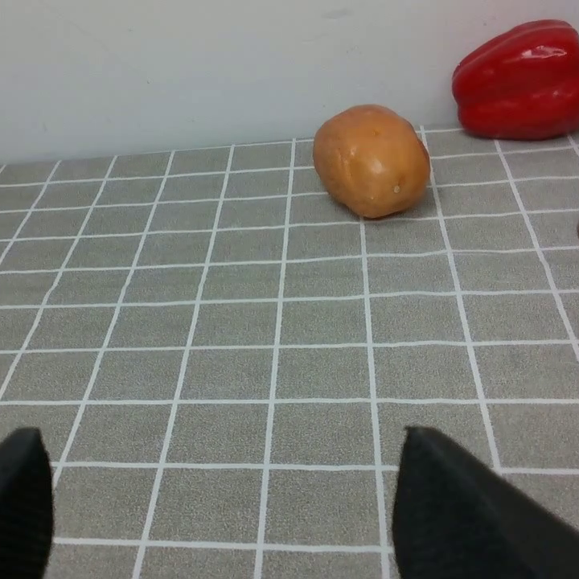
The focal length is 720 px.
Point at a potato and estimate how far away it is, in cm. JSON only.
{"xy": [370, 160], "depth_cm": 42.6}
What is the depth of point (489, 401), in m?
0.32
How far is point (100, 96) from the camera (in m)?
0.57
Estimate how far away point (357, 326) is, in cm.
37.6
